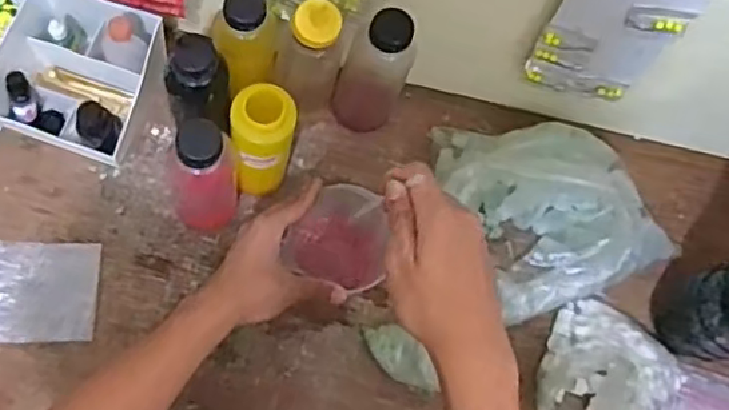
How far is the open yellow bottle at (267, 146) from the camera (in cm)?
73.8
